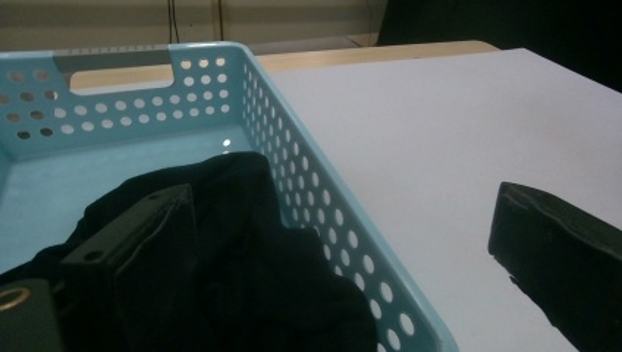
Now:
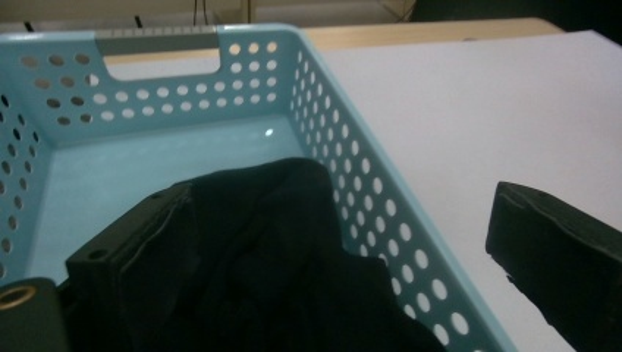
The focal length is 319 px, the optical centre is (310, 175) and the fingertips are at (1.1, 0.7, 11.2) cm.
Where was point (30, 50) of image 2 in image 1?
out of view
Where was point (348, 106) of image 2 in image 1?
[288, 111]
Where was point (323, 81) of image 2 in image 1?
[267, 91]
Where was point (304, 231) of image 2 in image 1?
[243, 209]
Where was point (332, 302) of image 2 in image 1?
[266, 266]
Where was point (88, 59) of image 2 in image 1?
[47, 75]
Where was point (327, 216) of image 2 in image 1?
[267, 198]
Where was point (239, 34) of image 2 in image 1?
[189, 50]
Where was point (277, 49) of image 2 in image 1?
[226, 63]
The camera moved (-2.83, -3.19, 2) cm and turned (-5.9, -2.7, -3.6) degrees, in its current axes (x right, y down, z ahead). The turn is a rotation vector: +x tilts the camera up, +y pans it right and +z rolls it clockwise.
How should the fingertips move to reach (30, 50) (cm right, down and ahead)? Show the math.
In image 1: out of view, so can't triangulate
Estimated depth ≈ 20.2 cm
Right of the camera ≈ -17.9 cm
Down from the camera ≈ -8.0 cm
From the fingertips = (right, down, depth) − fingertips = (-17.9, -8.0, 20.2) − (1.1, 0.7, 11.2) = (-19.0, -8.7, 9.0) cm
Would the fingertips close on that exact spot? no
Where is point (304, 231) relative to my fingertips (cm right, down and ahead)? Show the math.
In image 1: (243, 209)
Lens distortion: small
With the camera's turn undone = (243, 209) rotated by (5.9, 2.7, 3.6) degrees = (258, 172)
Parallax in y = 172 − 231 = -59 px
Pixels from centre = 172 − 175 = -3 px
Depth = (focal length × move down − pixels from centre × move ahead) / parallax = (319 × (-3.19) − (-3) × 2) / (-59) = (-1017.61 − (-6)) / (-59) = -1011.61 / (-59) = 17.1 cm
Right of the camera = (x − centre x) × depth / focal length = (304 − 310) × 17.1 / 319 = -0.3 cm
Down from the camera = (y − centre y) × depth / focal length = (231 − 175) × 17.1 / 319 = 3.0 cm
From the fingertips = (right, down, depth) − fingertips = (-0.3, 3.0, 17.1) − (1.1, 0.7, 11.2) = (-1.4, 2.3, 5.9) cm
Would the fingertips close on that exact spot? no
